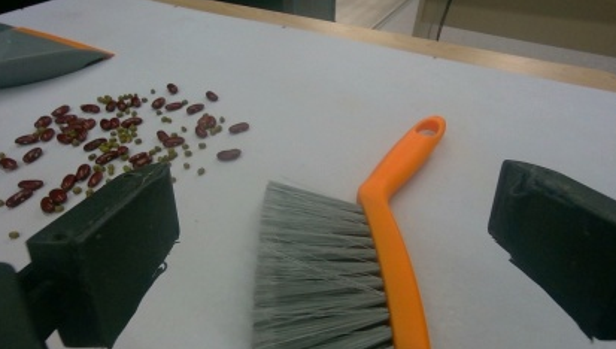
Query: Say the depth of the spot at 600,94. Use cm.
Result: ~30.4 centimetres
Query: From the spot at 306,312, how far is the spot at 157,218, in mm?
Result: ~94 millimetres
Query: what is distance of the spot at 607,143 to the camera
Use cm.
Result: ~25.1 centimetres
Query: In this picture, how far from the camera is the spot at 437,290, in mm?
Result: ~167 millimetres
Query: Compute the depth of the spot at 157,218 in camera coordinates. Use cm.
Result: ~8.0 centimetres
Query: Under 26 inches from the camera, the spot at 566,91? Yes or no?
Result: Yes
